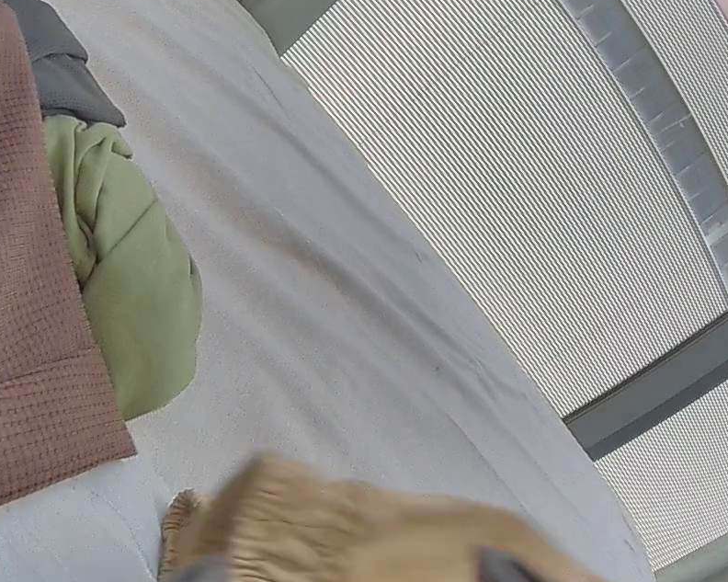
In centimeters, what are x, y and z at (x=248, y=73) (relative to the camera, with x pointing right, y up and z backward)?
(-15.9, 30.7, -62.3)

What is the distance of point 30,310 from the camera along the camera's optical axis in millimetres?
112

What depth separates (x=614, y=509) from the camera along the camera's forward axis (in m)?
1.104

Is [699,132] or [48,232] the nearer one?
[48,232]

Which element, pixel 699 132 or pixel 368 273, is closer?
pixel 368 273

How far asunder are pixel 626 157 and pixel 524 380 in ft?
2.037

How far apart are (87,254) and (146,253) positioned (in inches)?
0.85

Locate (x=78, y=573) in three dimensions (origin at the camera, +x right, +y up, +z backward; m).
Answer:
(-0.069, -0.068, -0.092)

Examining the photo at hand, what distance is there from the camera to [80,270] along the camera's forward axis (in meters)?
0.143

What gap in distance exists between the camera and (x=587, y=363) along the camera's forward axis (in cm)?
133.1

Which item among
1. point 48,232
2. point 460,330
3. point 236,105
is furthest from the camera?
point 460,330

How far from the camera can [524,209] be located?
1.176 m

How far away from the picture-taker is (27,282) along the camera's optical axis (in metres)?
0.113

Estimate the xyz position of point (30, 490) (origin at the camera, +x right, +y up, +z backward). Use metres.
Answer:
(-0.080, -0.048, -0.093)

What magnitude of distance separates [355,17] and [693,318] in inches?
49.09

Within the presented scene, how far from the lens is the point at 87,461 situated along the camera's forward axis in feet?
0.371

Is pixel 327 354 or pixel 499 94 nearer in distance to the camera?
pixel 327 354

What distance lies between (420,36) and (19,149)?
3.607ft

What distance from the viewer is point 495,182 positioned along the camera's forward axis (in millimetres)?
1157

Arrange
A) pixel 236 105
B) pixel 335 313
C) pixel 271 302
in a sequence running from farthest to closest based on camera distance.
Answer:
pixel 236 105 → pixel 335 313 → pixel 271 302

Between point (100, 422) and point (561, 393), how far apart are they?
145.1 centimetres

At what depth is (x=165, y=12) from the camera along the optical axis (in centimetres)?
48.1

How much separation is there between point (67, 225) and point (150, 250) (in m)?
0.032
